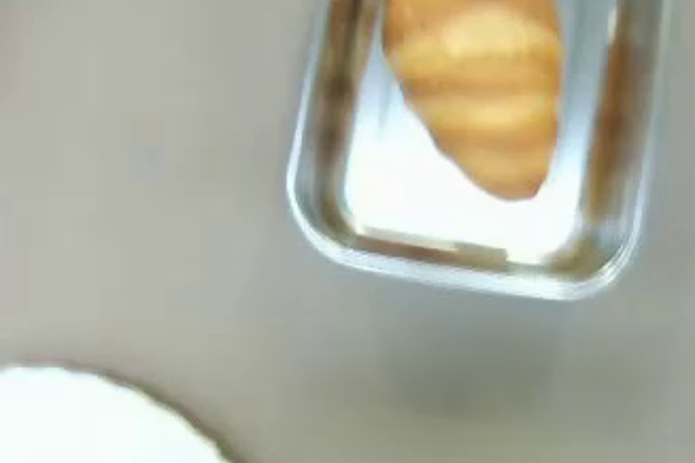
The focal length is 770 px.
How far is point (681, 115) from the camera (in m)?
0.318
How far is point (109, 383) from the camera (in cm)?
30.1
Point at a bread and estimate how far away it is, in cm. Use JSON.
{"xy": [477, 24], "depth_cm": 26.7}
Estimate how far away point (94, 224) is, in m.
0.311
